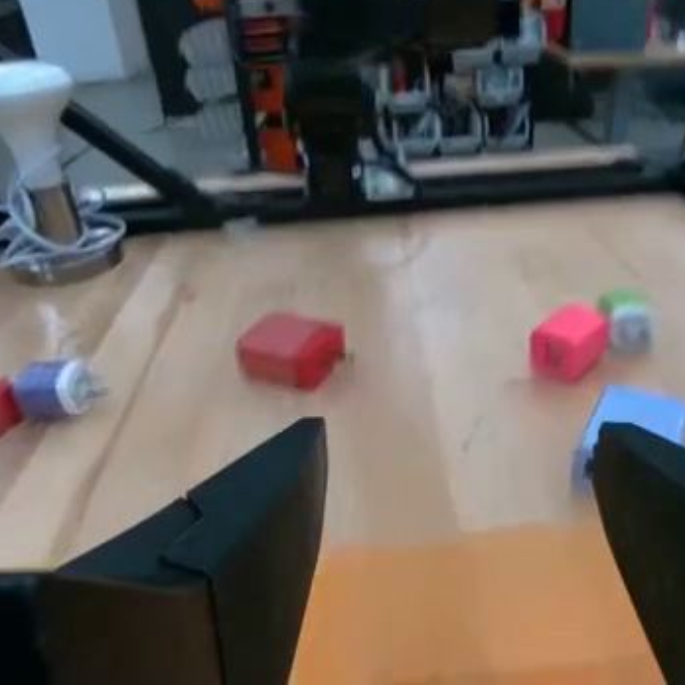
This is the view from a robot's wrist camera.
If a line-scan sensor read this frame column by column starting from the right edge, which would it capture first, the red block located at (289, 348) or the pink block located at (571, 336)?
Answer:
the pink block
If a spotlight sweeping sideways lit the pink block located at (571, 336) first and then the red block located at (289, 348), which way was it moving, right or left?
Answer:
left
